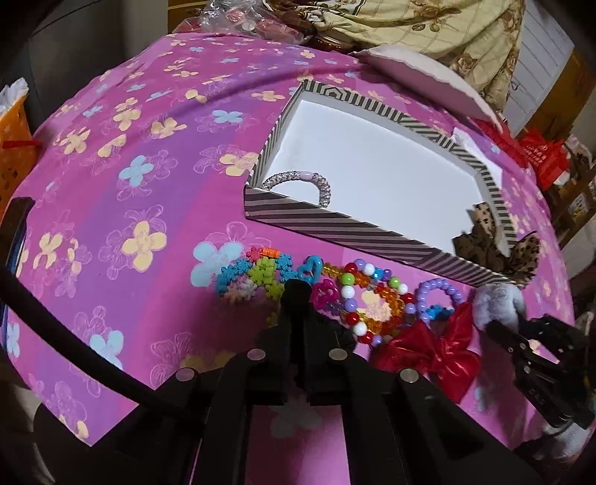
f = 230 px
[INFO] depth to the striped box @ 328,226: 16 cm
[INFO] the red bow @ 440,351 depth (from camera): 13 cm
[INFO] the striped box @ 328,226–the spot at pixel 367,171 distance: 11 cm
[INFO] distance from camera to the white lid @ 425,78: 35 cm
